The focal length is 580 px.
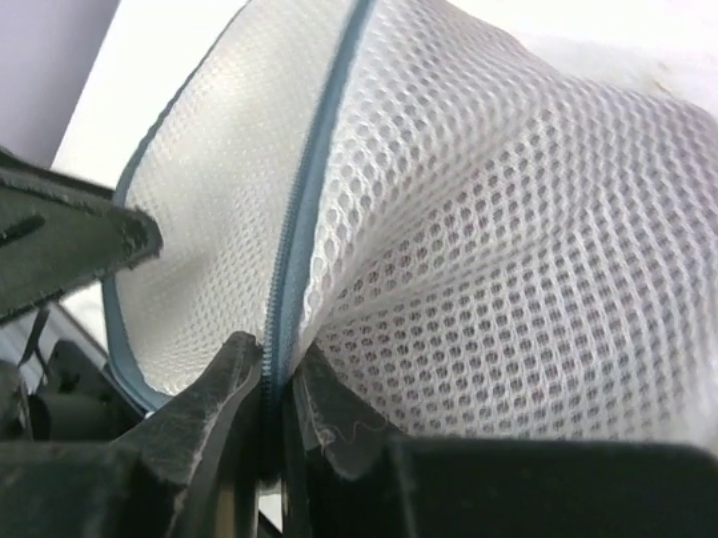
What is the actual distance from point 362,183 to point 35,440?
351mm

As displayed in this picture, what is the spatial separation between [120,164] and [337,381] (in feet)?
1.48

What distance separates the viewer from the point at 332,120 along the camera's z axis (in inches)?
4.92

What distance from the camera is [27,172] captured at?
171 mm

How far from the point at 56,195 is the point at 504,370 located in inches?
5.31

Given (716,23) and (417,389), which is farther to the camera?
(716,23)

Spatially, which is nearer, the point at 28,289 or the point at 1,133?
the point at 28,289

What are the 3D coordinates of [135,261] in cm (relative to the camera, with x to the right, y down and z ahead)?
(-7.1, -0.2, 17.6)

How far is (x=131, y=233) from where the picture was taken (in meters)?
0.17

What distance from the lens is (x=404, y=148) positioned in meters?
0.12

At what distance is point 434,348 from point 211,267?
0.254 feet

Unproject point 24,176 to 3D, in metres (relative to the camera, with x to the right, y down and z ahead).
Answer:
(-0.101, -0.028, 0.163)

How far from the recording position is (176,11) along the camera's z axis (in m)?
0.49

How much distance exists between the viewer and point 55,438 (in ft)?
1.20

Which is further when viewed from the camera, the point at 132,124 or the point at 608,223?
the point at 132,124

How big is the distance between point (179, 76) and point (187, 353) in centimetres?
36.2

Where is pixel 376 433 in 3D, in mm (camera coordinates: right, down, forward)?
(2, 23, 83)

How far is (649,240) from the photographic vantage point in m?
0.14

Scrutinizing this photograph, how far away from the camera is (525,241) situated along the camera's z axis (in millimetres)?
139

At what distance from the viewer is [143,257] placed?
177 millimetres

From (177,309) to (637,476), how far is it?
0.550ft

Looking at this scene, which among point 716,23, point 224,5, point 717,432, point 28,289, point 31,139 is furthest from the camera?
point 31,139

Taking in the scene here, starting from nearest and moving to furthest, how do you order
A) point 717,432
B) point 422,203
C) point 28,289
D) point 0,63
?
1. point 422,203
2. point 28,289
3. point 717,432
4. point 0,63
